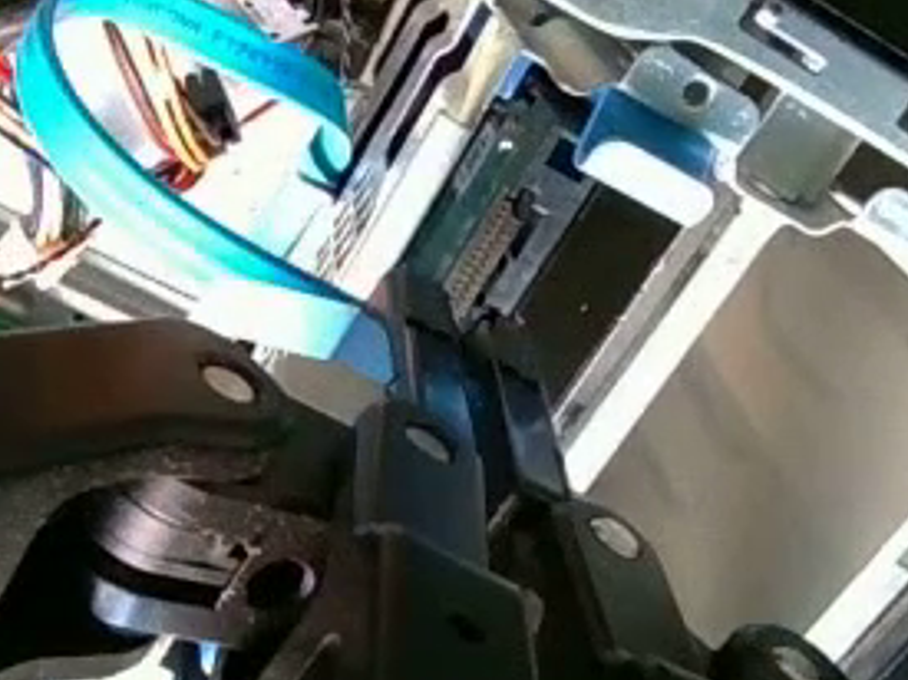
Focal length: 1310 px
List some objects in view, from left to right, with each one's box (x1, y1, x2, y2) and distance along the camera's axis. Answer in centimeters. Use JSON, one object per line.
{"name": "black cable connector", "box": [182, 66, 241, 152], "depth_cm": 25.9}
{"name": "green circuit board", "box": [406, 96, 565, 317], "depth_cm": 16.9}

